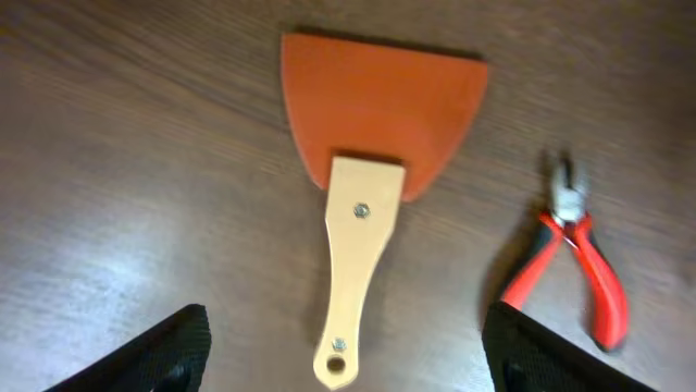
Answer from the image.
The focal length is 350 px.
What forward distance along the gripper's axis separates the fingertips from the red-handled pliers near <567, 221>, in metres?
Something like 0.082 m.
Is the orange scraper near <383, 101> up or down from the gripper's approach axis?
It's up.
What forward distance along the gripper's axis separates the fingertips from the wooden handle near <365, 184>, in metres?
Something like 0.084 m.
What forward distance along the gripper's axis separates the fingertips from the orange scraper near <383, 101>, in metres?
Something like 0.099 m.
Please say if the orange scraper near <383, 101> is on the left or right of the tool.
It's right for the orange scraper near <383, 101>.
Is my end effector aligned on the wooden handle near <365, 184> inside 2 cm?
Yep
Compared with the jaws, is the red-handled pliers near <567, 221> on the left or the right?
Pretty sure it's right.
